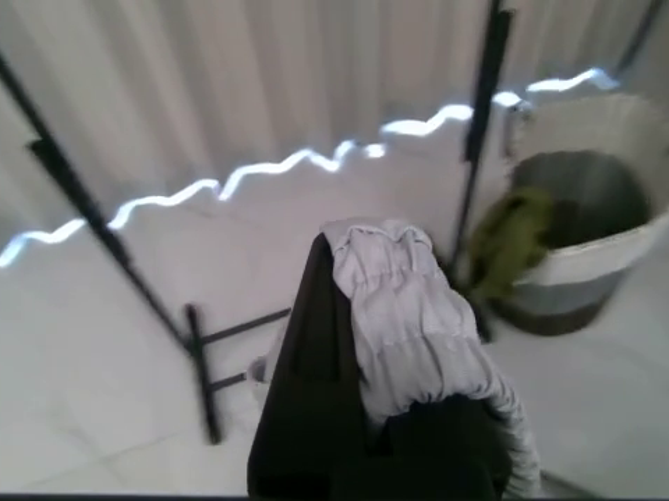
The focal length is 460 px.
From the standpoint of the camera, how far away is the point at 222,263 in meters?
1.400

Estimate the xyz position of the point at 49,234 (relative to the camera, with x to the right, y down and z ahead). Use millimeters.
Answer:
(-995, -56, 1509)

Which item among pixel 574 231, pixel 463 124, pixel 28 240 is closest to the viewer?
pixel 574 231

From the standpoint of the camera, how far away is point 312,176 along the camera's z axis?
1626 mm

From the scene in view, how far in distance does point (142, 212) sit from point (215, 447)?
35.48 inches

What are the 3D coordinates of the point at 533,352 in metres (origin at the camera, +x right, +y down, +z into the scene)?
(0.492, 0.255, 1.137)

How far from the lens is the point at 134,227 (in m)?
1.527

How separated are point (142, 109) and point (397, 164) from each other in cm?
87.0

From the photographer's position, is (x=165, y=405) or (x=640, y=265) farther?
(x=640, y=265)

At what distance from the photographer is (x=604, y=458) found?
979 mm

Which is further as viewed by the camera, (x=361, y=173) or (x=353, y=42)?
(x=361, y=173)

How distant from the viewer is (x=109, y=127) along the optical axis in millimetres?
1344

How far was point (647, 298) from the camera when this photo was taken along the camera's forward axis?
120.9 centimetres

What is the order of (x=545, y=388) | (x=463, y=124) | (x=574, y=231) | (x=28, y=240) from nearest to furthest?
1. (x=545, y=388)
2. (x=574, y=231)
3. (x=28, y=240)
4. (x=463, y=124)

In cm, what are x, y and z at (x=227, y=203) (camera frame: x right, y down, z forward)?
(-37.6, -16.4, 156.8)

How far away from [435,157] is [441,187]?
0.154m

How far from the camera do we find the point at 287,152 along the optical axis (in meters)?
1.635

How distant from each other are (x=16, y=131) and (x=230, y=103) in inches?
24.76

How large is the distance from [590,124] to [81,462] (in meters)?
1.465

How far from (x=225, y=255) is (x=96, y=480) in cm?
69.8

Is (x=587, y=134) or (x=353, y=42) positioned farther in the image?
(x=353, y=42)

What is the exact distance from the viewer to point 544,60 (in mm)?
1720

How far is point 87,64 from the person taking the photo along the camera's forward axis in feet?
3.894
